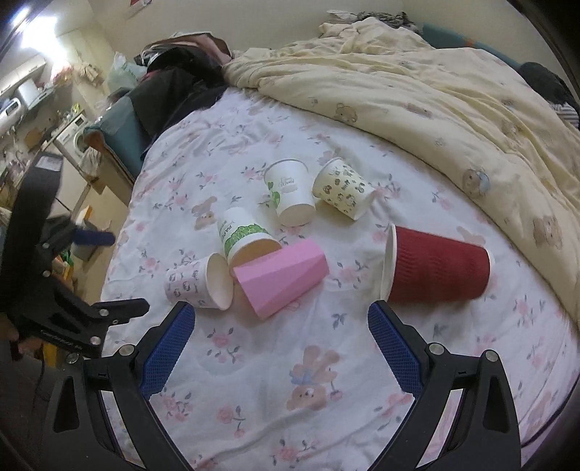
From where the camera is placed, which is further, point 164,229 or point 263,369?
point 164,229

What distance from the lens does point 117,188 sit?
2.583 feet

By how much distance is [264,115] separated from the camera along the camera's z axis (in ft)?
1.719

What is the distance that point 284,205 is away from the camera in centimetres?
29.0

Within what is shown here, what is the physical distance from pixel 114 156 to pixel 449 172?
0.736 meters

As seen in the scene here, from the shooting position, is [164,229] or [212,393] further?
[164,229]

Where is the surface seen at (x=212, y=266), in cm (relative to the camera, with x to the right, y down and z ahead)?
(-8.2, 3.0, 25.7)

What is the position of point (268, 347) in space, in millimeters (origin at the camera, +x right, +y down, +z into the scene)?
(-15, 124, 240)

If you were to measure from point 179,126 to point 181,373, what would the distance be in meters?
0.658

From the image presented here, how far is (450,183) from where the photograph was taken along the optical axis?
28.0cm

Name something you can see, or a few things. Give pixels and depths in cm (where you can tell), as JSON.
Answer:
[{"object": "cream duvet", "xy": [417, 83], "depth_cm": 36.9}, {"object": "red ribbed cup", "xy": [436, 270], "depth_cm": 17.3}, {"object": "pink-patterned paper cup", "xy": [198, 286], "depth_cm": 23.3}, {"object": "green-banded cup", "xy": [243, 239], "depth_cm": 24.9}, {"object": "washing machine", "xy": [71, 136]}, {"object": "cream patterned cup", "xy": [343, 190], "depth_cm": 27.9}]

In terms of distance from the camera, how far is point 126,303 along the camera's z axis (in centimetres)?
14.3

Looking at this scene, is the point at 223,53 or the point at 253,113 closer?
the point at 253,113

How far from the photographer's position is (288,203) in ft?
0.945

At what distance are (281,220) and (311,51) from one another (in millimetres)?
959

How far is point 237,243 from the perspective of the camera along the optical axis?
24.9 centimetres

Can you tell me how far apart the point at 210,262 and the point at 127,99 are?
2.038 feet

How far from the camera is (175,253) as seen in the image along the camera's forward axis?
342 millimetres
